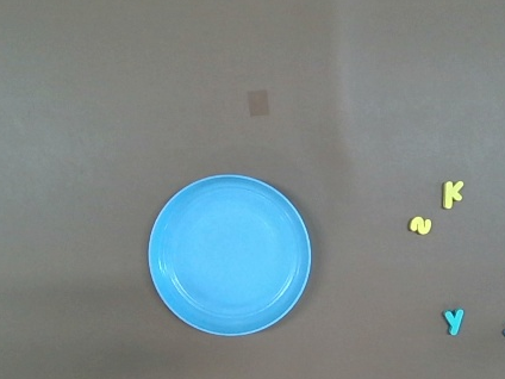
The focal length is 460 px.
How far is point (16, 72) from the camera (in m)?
0.556
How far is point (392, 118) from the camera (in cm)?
56.4
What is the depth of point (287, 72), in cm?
55.6
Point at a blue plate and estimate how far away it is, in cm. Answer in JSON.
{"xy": [230, 246], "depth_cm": 58.0}
